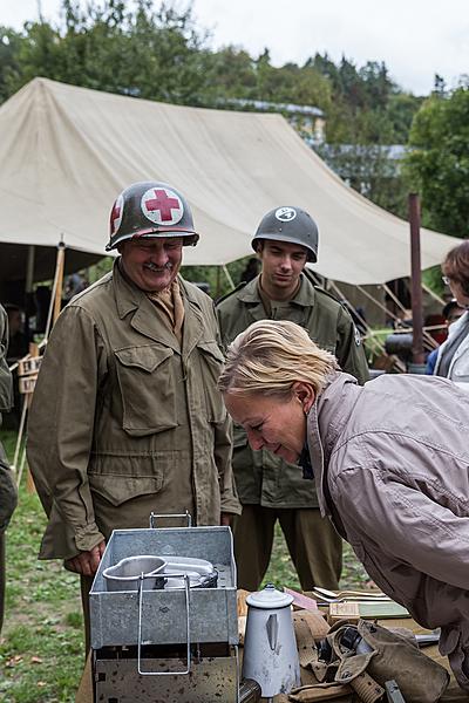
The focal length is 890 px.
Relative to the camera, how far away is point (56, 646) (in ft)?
13.6

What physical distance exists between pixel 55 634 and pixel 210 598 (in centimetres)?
287

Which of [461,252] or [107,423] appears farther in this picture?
[461,252]

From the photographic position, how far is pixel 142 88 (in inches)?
844

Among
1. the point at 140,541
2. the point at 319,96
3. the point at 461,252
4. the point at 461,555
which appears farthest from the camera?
the point at 319,96

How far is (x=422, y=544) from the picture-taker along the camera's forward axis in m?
1.62

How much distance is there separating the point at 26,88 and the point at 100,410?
27.2 feet

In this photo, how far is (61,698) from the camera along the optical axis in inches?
143

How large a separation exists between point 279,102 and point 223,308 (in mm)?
28222

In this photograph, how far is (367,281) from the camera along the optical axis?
9367 millimetres

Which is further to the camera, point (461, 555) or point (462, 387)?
point (462, 387)

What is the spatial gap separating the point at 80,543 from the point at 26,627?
2.01 m

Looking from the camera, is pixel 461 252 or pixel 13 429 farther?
pixel 13 429

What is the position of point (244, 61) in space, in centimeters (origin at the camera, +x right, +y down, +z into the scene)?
(42, -1230, 3781)

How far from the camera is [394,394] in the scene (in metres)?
1.85

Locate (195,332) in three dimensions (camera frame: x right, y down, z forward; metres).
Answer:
(-0.13, -0.06, 2.88)

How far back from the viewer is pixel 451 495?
5.53ft

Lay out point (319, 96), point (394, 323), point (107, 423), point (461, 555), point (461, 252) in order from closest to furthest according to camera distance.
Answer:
point (461, 555)
point (107, 423)
point (461, 252)
point (394, 323)
point (319, 96)

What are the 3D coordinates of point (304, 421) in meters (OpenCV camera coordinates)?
(0.14, 0.14, 1.85)

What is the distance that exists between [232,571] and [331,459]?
13.3 inches

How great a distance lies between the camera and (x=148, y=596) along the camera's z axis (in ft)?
5.45

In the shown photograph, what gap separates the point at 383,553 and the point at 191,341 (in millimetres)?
1246

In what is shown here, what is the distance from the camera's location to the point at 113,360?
2.70 metres
